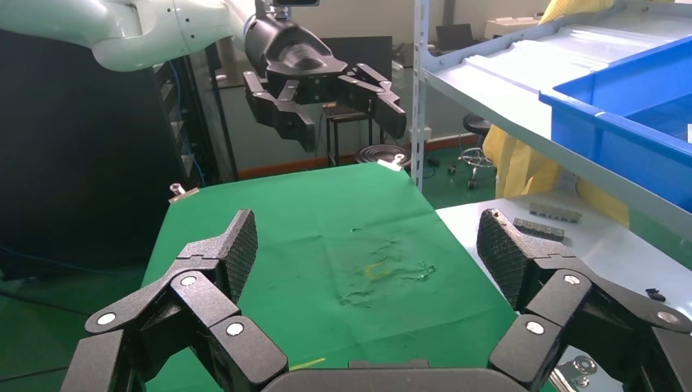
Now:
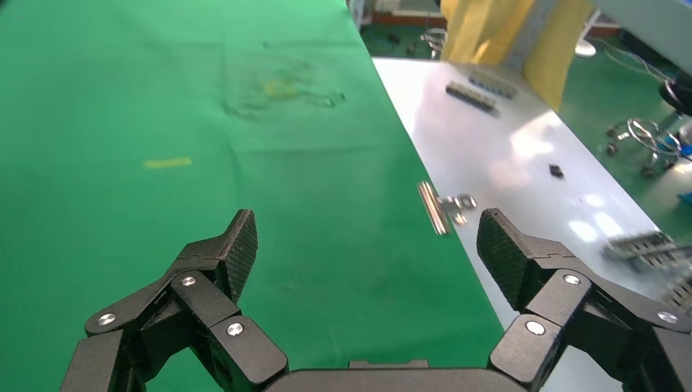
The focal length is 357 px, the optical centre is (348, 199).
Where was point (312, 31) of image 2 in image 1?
[387, 206]
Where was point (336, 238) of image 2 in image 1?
out of view
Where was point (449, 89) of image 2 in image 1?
[515, 227]
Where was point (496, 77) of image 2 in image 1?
[555, 204]
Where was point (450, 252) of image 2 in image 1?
out of view
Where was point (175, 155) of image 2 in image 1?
[311, 355]
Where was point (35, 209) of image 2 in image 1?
out of view
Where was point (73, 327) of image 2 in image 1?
out of view
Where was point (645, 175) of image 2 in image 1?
out of view
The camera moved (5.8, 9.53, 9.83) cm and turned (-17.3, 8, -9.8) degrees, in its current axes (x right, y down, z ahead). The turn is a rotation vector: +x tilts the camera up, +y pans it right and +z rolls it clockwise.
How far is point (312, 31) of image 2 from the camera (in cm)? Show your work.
Match in image 1: (387, 206)
Lens distortion: small
With the camera's turn undone = (387, 206) rotated by (17.3, -8, 9.8) degrees = (345, 99)
Shift in y = 99 - 31 = 68 px
Pixels from centre = 99 - 199 = -100 px
Depth = (focal length * move down - pixels from centre * move ahead) / shift = (357 * 9.53 - (-100) * 9.83) / 68 = (3402.21 - (-983)) / 68 = 4385.21 / 68 = 64.5 cm
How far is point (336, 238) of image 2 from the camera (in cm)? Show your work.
Match in image 1: out of view, so can't triangulate
Depth by eye ~ 37.5 cm
